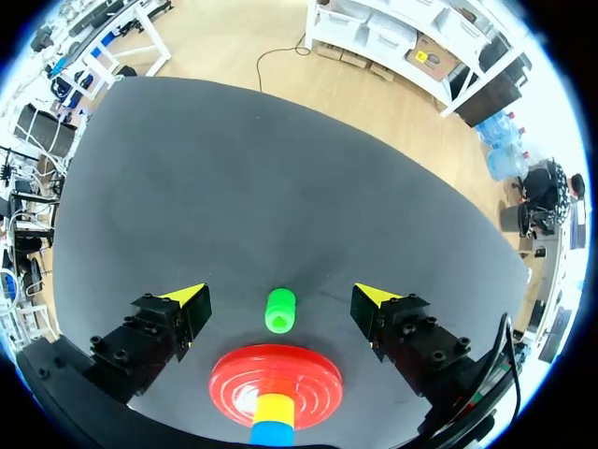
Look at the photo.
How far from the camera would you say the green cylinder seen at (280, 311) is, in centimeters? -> 14.4 centimeters
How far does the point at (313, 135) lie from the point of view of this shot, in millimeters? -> 205 millimeters
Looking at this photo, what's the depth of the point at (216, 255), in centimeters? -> 19.6 centimeters
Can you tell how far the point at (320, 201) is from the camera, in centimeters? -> 20.0 centimeters
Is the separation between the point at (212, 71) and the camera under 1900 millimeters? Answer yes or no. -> yes
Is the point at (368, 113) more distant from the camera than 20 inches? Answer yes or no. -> yes
